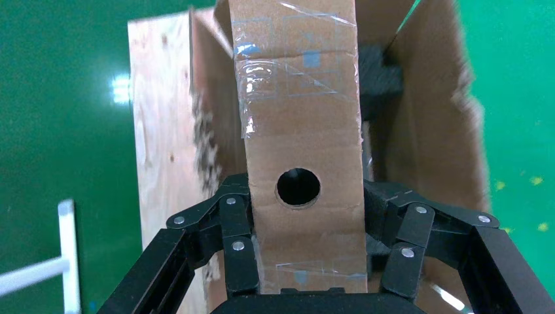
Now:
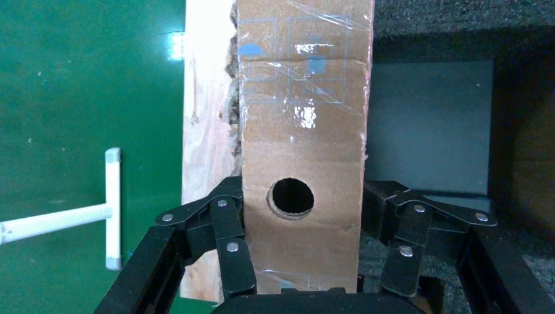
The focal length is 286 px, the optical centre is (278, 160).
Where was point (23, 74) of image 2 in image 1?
out of view
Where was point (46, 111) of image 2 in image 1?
out of view
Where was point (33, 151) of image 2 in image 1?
out of view
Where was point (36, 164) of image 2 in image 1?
out of view
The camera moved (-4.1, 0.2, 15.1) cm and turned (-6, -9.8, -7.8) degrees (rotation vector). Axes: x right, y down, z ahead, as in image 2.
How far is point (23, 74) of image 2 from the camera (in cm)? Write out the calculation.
Same point in image 1: out of view, so can't triangulate
Depth ≈ 47.6 cm
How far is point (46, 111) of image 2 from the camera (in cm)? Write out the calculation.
Same point in image 1: out of view, so can't triangulate
Depth ≈ 47.3 cm
